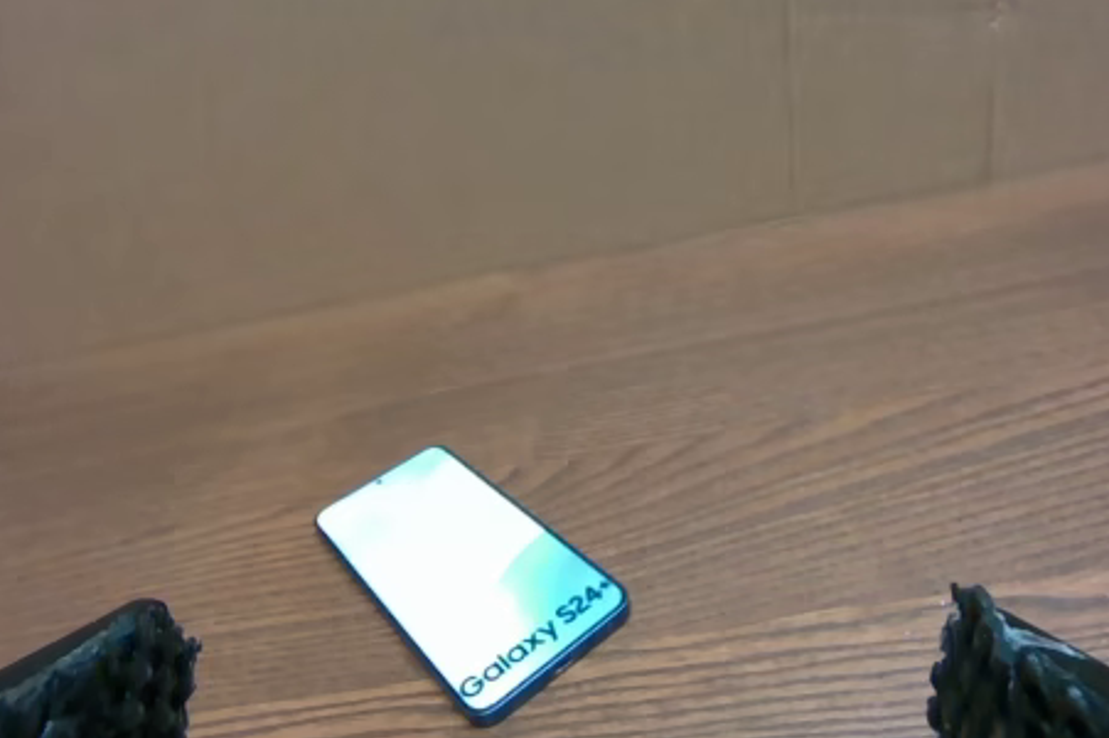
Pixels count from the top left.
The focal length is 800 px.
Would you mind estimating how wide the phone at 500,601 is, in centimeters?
7.5 centimeters
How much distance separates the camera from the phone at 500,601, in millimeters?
318 millimeters
